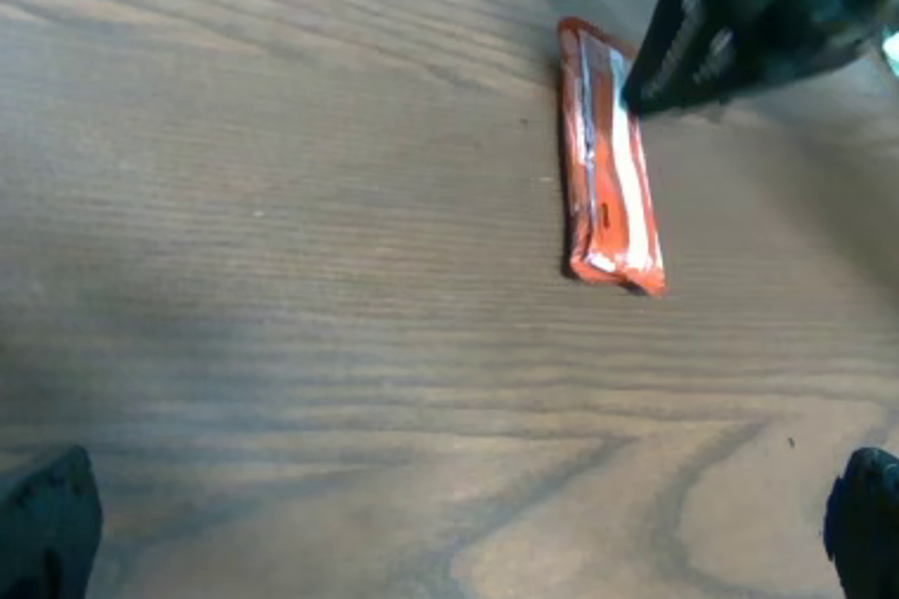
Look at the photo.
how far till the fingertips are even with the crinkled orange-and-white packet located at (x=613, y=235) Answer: 239 mm
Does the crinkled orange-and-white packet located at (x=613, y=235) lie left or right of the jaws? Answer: right
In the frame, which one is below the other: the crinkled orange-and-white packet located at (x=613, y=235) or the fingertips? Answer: the fingertips
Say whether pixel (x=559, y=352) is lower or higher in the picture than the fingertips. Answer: higher
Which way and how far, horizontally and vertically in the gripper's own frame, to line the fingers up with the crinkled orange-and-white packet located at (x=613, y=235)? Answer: right 70 mm and down 86 mm
